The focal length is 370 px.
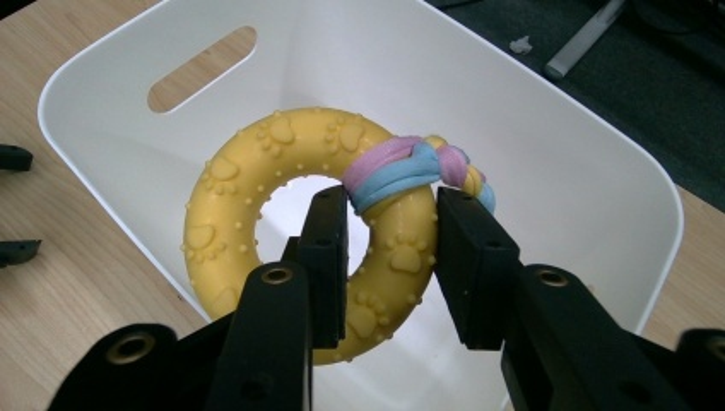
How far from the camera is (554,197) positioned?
0.224m

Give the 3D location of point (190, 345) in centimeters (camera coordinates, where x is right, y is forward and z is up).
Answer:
(-3.0, 6.4, -2.4)

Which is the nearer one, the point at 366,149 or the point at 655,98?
the point at 366,149

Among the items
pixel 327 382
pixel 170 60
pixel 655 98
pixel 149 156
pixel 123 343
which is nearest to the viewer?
pixel 123 343

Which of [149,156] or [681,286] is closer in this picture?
[149,156]

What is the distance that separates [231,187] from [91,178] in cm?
9.9

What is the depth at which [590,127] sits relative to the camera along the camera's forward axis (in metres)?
0.179

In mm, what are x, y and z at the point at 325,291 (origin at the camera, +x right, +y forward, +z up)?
(-7, 76, -18)

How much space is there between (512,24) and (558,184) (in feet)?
4.127

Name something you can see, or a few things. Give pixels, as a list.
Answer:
- yellow ring toy [257,187]

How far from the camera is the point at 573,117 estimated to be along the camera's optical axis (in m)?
0.182

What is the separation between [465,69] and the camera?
20.8cm

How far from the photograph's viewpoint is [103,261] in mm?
281

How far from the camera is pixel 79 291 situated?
0.272 m

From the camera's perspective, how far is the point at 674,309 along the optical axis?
29.6 cm

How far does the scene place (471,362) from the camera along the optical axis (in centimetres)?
26.9

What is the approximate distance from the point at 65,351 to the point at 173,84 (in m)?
0.233

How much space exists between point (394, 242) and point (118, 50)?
0.177 metres
